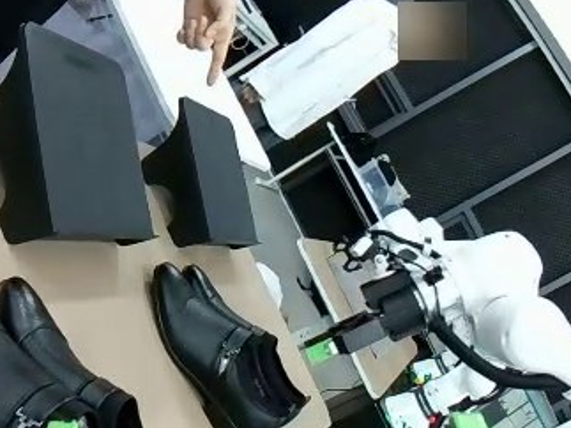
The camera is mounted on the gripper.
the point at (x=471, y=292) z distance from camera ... 81.3 cm
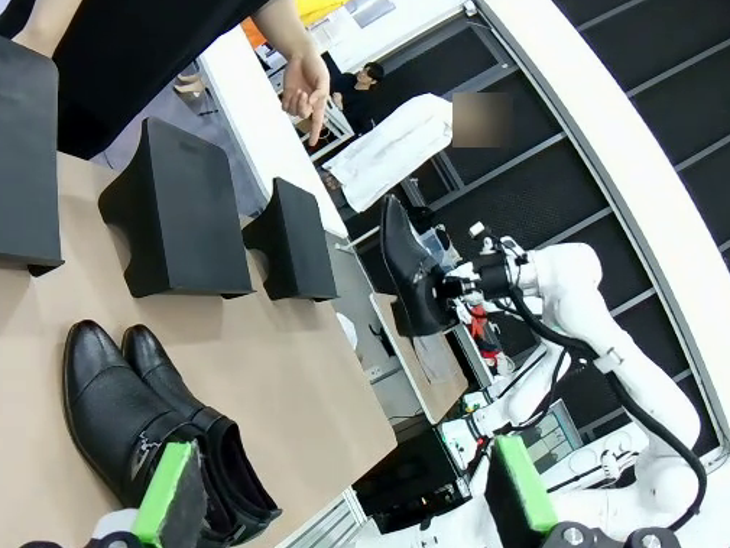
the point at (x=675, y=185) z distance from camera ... 383.1 cm
